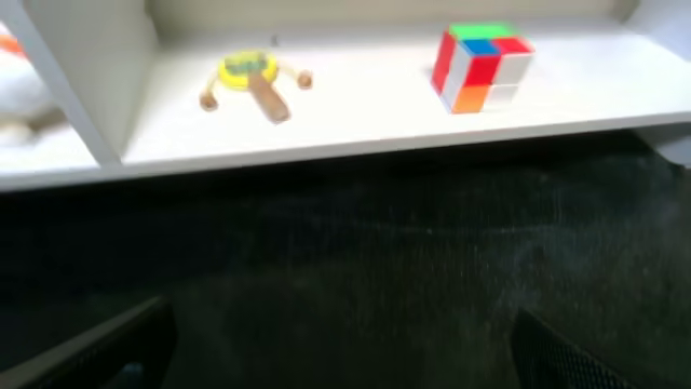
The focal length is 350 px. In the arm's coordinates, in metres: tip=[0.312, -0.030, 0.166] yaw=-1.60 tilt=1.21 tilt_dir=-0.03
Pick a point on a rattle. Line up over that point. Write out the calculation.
Rattle: pixel (254, 80)
Going straight down, the gripper lands: below the picture
Error right in the picture ~ -0.080 m
Error up in the picture ~ 0.223 m
Picture right, in the arm's axes = (cos(yaw), sin(yaw)) = (cos(-1.60), sin(-1.60)) = (-0.029, -1.000)
Picture up, in the arm's axes = (-sin(yaw), cos(yaw)) = (1.000, -0.029)
Move = error right * picture right + error up * picture up = -0.080 * (-0.029, -1.000) + 0.223 * (1.000, -0.029) = (0.225, 0.074) m
Target = tip + move = (0.312, -0.030) + (0.225, 0.074) = (0.537, 0.044) m
Distance to move = sqrt(0.225**2 + 0.074**2) = 0.237 m
Lined up before moving (within 0.02 m)? 0.237 >= 0.02, so no
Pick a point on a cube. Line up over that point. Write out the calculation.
Cube: pixel (481, 67)
Going straight down, the gripper lands: below the picture
Error right in the picture ~ 0.096 m
Error up in the picture ~ 0.201 m
Picture right, in the arm's axes = (cos(yaw), sin(yaw)) = (cos(-1.60), sin(-1.60)) = (-0.029, -1.000)
Picture up, in the arm's axes = (-sin(yaw), cos(yaw)) = (1.000, -0.029)
Move = error right * picture right + error up * picture up = 0.096 * (-0.029, -1.000) + 0.201 * (1.000, -0.029) = (0.198, -0.102) m
Target = tip + move = (0.312, -0.030) + (0.198, -0.102) = (0.510, -0.132) m
Distance to move = sqrt(0.198**2 + (-0.102)**2) = 0.223 m
Lined up before moving (within 0.02 m)? 0.223 >= 0.02, so no
